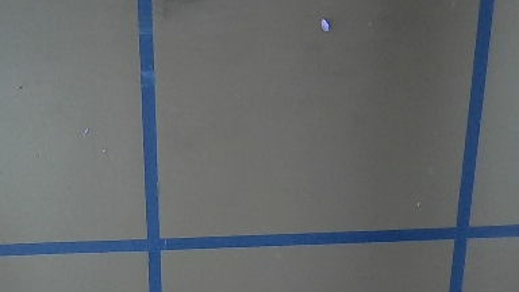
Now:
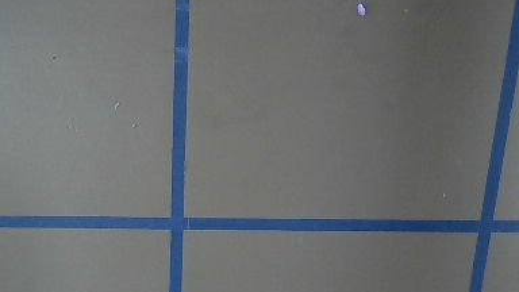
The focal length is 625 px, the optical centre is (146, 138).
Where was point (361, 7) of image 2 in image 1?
[324, 23]
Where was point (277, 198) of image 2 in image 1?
[252, 215]
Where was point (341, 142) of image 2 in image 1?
[312, 157]
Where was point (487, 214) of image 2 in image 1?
[462, 220]
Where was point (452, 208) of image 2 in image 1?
[427, 217]
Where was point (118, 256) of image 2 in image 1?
[97, 279]
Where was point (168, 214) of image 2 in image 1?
[144, 235]
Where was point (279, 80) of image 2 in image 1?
[246, 99]
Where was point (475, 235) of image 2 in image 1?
[451, 242]
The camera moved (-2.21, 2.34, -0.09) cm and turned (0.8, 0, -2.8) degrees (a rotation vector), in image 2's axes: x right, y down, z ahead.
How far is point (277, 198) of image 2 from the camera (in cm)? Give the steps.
Same point in image 1: (252, 215)
Lens distortion: small
With the camera's turn undone = (252, 215) rotated by (-0.8, 0, 2.8) degrees = (248, 229)
Disparity in y = 229 - 198 = 31 px
Pixels from centre = 229 - 138 = 91 px
Depth = (focal length * move down - pixels from centre * move ahead) / disparity = (625 * 2.34 - 91 * (-0.09)) / 31 = (1462.5 - (-8.19)) / 31 = 1470.69 / 31 = 47.4 cm
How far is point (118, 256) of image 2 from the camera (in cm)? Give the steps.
Same point in image 1: (97, 279)
Lens distortion: small
With the camera's turn undone = (97, 279) rotated by (-0.8, 0, 2.8) degrees = (90, 286)
Disparity in y = 286 - 256 = 30 px
Pixels from centre = 286 - 138 = 148 px
Depth = (focal length * move down - pixels from centre * move ahead) / disparity = (625 * 2.34 - 148 * (-0.09)) / 30 = (1462.5 - (-13.32)) / 30 = 1475.82 / 30 = 49.2 cm
